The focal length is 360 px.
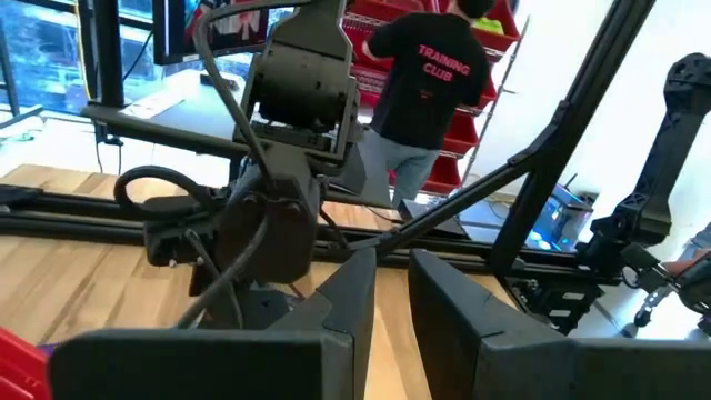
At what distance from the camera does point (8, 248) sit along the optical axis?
0.413m

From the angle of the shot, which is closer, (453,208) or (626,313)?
(453,208)

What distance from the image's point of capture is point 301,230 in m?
0.216

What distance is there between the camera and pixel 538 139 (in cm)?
51.6

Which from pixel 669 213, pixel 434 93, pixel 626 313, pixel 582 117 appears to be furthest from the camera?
pixel 626 313

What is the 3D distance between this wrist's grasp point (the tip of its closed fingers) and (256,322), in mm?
194

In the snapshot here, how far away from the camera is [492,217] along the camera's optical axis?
291.3cm

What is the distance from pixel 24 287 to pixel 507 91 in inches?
104.29

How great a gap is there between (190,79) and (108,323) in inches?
42.07

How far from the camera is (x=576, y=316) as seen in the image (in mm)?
690

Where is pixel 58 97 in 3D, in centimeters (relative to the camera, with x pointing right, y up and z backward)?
(-225.2, 79.6, -266.4)

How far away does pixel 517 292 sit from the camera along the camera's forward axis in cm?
61.2

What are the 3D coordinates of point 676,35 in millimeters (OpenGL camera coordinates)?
(2066, 1098, -2323)

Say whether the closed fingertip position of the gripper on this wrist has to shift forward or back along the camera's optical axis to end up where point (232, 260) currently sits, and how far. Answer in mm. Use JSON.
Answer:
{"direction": "forward", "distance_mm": 113}

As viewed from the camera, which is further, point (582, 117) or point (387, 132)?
point (387, 132)

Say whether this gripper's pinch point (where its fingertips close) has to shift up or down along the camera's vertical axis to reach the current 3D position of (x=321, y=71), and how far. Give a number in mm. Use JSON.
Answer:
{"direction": "up", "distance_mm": 114}

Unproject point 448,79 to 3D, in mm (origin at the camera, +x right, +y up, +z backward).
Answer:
(345, 479, -1384)

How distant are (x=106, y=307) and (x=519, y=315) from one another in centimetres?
44.2

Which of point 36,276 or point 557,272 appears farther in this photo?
point 557,272

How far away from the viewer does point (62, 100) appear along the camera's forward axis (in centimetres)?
268.4

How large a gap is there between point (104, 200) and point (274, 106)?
39.3 centimetres

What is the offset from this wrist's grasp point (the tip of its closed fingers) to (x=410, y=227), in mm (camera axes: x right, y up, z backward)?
(68, -17, -434)

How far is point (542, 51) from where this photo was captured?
236.1 centimetres

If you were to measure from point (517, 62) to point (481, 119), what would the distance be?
0.424 meters

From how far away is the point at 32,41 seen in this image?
243.8 cm

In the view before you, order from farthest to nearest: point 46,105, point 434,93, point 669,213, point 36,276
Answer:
point 46,105 > point 434,93 > point 669,213 > point 36,276

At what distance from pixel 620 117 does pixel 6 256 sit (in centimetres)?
322.9
